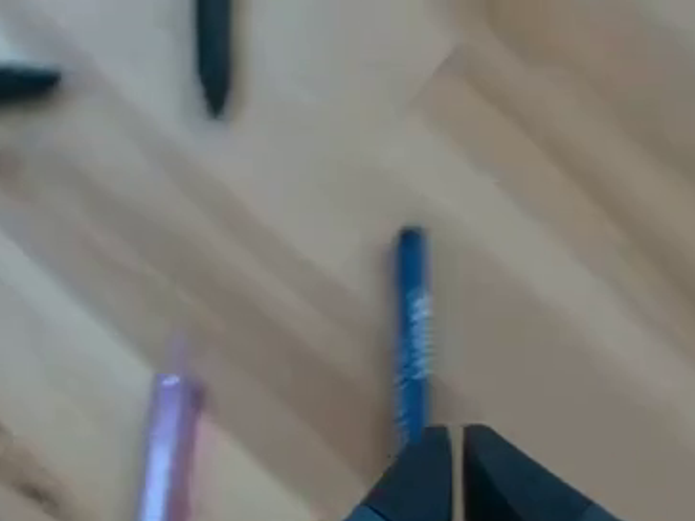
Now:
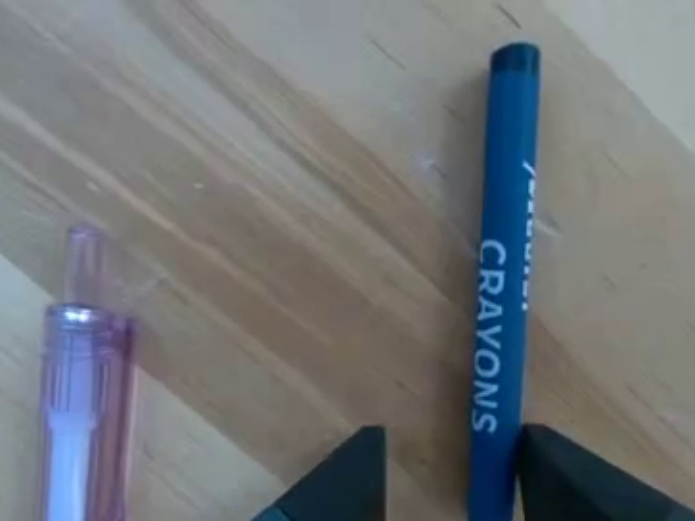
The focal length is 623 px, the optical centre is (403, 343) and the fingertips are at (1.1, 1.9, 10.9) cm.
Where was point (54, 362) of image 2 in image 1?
[157, 407]
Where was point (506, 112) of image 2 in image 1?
[411, 268]
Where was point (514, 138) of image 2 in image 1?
[411, 279]
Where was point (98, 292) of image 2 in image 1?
[183, 365]
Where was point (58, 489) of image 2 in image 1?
[152, 489]
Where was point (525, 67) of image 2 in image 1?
[420, 244]
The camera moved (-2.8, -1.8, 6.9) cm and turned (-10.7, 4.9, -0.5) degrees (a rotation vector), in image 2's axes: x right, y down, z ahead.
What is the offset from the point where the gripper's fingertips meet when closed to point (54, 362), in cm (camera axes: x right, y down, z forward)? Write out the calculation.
Match in image 1: (157, 407)
Lens distortion: small
Without the rotation = (157, 407) rotated by (10.7, -4.9, 0.5) degrees = (93, 288)
Parallax in y = 288 - 362 = -74 px
Pixels from centre = 288 - 343 = -55 px
Depth = (focal length * move down - pixels from centre * move ahead) / parallax = (623 * (-1.8) - (-55) * 6.9) / (-74) = (-1121.4 - (-379.5)) / (-74) = -741.9 / (-74) = 10.0 cm
Right of the camera = (x - centre x) * depth / focal length = (54 - 403) * 10.0 / 623 = -5.6 cm
Down from the camera = (y - centre y) * depth / focal length = (362 - 343) * 10.0 / 623 = 0.3 cm
From the fingertips = (right, down, depth) - fingertips = (-5.6, 0.3, 10.0) - (1.1, 1.9, 10.9) = (-6.7, -1.6, -0.9) cm
Between the fingers? no
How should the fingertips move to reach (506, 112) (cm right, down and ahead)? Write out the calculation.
Match in image 1: (411, 268)
Lens distortion: small
Without the rotation = (411, 268) rotated by (10.7, -4.9, 0.5) degrees = (358, 145)
Parallax in x = 358 - 506 = -148 px
Pixels from centre = 358 - 403 = -45 px
Depth = (focal length * move right - pixels from centre * move ahead) / parallax = (623 * (-2.8) - (-45) * 6.9) / (-148) = (-1744.4 - (-310.5)) / (-148) = -1433.9 / (-148) = 9.7 cm
Right of the camera = (x - centre x) * depth / focal length = (506 - 403) * 9.7 / 623 = 1.6 cm
Down from the camera = (y - centre y) * depth / focal length = (112 - 343) * 9.7 / 623 = -3.6 cm
From the fingertips = (right, down, depth) - fingertips = (1.6, -3.6, 9.7) - (1.1, 1.9, 10.9) = (0.5, -5.5, -1.2) cm
Between the fingers? no
